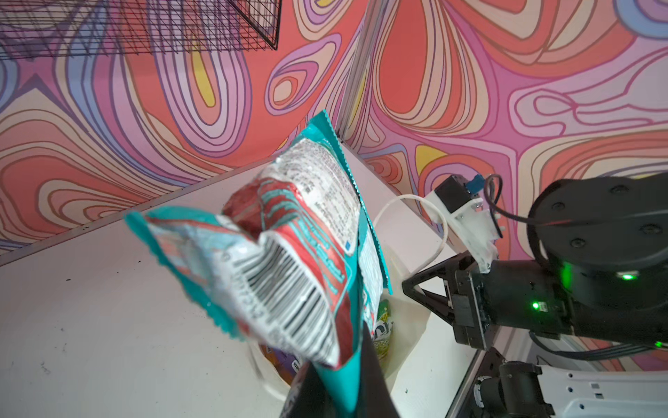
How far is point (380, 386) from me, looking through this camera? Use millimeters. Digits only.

64

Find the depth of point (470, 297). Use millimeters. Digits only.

218

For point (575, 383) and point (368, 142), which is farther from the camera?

point (368, 142)

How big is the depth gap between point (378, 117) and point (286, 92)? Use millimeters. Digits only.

133

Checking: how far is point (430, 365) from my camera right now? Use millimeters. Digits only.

488

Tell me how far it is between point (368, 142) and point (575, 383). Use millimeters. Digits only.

733

